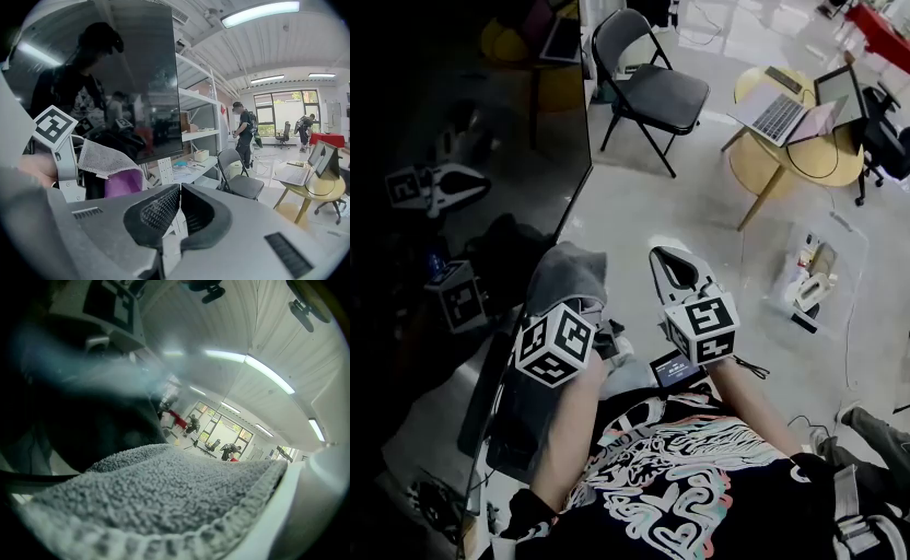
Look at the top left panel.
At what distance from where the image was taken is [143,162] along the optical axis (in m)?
0.217

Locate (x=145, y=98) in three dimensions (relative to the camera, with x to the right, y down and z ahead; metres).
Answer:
(-0.077, -0.105, 0.207)

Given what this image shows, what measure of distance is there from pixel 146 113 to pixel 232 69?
358.7 centimetres

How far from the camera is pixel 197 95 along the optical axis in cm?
89.8

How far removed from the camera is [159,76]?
0.218 meters

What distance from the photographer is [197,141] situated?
1683 millimetres

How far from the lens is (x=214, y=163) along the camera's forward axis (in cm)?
115.0

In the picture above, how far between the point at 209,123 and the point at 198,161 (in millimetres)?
670

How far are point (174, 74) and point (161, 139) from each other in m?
0.206

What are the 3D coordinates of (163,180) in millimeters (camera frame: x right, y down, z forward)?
(-94, 311, 642)

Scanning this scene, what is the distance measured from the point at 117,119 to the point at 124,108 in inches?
1.16

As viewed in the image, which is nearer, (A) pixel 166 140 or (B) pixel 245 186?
(A) pixel 166 140

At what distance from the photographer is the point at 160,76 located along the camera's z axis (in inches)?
8.62

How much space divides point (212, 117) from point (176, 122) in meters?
1.302

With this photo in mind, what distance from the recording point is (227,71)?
2.298 meters

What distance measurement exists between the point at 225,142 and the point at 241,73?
274.4 centimetres

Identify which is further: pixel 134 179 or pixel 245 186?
pixel 245 186

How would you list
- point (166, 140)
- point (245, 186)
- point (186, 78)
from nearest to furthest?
point (166, 140) < point (245, 186) < point (186, 78)

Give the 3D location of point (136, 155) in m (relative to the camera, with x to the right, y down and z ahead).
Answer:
(-0.095, 0.038, 0.209)

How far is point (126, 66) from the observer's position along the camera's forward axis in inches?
6.63

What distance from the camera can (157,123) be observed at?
0.761ft

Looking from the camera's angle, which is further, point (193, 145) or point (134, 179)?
point (193, 145)

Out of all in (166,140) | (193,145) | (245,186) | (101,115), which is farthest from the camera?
(193,145)
